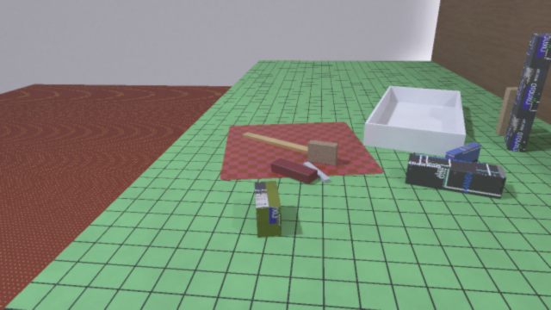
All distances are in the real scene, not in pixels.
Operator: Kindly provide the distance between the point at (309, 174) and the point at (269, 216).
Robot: 14.7 centimetres
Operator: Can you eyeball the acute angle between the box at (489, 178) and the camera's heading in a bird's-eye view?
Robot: 67 degrees
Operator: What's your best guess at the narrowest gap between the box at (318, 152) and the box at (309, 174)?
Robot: 4.4 centimetres
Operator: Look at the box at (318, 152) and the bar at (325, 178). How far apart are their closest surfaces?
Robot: 1.1 centimetres
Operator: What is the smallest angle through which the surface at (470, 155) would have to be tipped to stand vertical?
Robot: 0 degrees
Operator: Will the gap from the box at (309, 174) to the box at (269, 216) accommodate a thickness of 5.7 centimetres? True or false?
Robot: true
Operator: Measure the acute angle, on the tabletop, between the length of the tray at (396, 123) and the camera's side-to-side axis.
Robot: 66 degrees
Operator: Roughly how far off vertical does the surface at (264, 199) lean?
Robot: 90 degrees
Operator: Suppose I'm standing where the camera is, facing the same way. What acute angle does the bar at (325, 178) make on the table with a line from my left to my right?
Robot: 66 degrees
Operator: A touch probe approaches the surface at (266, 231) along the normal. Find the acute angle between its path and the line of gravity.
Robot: 90 degrees
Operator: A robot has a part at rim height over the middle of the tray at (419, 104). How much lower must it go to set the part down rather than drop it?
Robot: 4.1 centimetres
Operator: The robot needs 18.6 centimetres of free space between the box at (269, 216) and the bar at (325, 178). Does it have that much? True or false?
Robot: false
